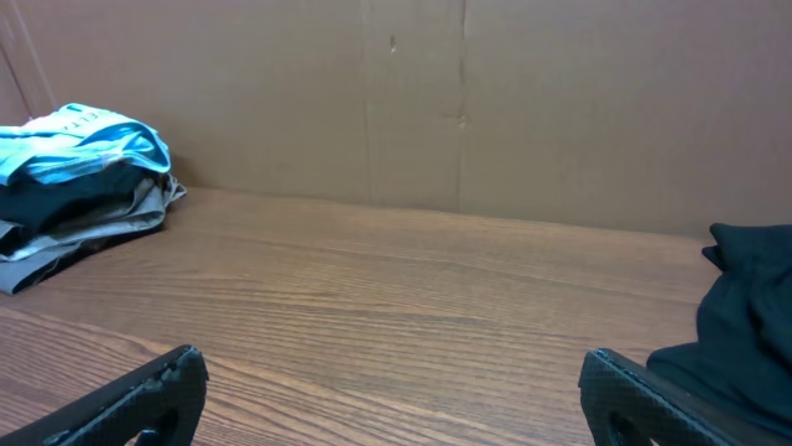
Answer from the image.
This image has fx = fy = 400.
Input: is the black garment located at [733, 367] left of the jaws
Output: No.
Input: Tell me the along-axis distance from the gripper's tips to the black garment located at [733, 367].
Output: The forward distance from the fingertips along the gripper's axis to the black garment located at [733, 367] is 17.5 cm.
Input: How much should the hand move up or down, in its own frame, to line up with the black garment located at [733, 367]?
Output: In gripper coordinates, the vertical correction needed to align with the black garment located at [733, 367] is 17.0 cm down.
